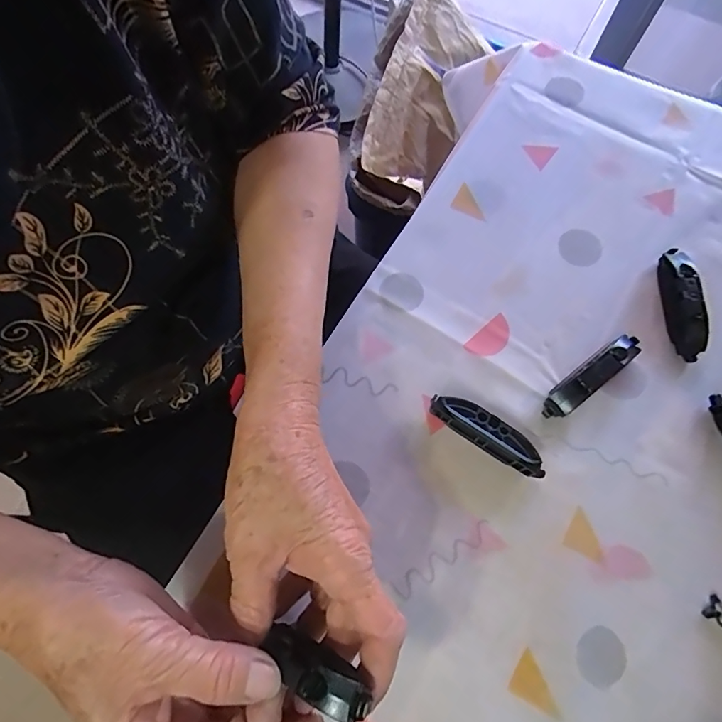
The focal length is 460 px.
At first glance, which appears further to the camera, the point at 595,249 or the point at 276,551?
the point at 595,249

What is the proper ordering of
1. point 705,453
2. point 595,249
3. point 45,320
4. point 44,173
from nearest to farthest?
point 44,173
point 45,320
point 705,453
point 595,249

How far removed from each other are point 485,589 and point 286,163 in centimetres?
28.6

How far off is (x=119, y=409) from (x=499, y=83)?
16.23 inches

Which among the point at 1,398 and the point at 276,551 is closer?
the point at 276,551

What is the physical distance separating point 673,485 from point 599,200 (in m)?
0.214

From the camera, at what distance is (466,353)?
32.0 centimetres

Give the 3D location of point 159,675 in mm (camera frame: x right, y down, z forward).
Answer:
(-83, 129, 188)

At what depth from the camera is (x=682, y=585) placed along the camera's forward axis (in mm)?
281

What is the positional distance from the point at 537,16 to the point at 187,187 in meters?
1.284

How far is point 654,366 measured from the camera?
318 millimetres

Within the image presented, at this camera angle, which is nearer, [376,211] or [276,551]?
[276,551]

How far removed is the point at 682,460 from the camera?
0.303 meters

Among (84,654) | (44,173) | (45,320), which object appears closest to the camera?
(84,654)

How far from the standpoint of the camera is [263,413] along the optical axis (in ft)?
0.754

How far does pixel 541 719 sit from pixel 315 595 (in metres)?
0.146

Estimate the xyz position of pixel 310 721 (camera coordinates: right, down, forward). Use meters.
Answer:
(-0.025, 0.177, 0.225)

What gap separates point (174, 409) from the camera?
15.03 inches

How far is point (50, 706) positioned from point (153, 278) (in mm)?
843

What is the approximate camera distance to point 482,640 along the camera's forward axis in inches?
10.65

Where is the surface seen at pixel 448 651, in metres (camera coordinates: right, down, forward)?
(0.052, 0.171, 0.270)

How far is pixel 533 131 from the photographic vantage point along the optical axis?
14.82 inches

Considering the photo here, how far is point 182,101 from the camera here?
0.788ft
